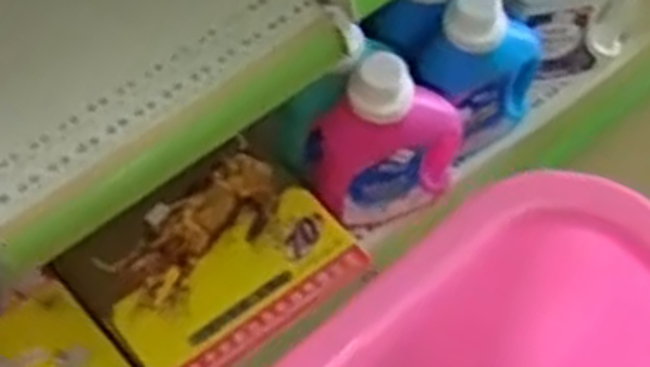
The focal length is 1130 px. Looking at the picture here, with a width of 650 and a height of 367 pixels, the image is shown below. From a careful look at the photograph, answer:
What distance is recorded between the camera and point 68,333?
1075mm

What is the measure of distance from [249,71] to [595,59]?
0.536m

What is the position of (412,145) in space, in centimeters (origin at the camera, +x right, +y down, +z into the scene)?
(8.5, -3.6, 108.1)

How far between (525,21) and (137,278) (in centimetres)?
46.9

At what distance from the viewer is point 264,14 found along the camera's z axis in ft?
2.851

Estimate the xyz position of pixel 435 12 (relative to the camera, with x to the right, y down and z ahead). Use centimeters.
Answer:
(10.7, -16.6, 109.2)

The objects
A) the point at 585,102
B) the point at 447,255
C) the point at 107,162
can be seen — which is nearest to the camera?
the point at 447,255

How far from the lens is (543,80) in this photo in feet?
4.053

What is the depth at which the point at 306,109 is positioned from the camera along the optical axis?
1.108 m

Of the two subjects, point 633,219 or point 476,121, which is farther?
point 476,121

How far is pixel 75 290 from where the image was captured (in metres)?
1.091

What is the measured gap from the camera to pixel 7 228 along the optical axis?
0.788 meters

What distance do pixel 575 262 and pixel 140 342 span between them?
626mm

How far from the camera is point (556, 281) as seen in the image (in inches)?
21.34

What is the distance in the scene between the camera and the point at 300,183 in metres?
1.134

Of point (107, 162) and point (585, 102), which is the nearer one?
point (107, 162)

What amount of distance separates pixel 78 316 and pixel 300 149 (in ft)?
0.875

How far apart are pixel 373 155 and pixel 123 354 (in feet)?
0.984

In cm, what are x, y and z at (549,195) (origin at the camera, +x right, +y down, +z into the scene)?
(9.9, 0.5, 49.2)

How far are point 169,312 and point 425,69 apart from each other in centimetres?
34.2

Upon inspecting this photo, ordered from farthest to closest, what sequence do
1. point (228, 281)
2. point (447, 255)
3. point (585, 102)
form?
1. point (585, 102)
2. point (228, 281)
3. point (447, 255)

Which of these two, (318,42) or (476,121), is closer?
(318,42)

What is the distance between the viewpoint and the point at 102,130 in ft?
2.691
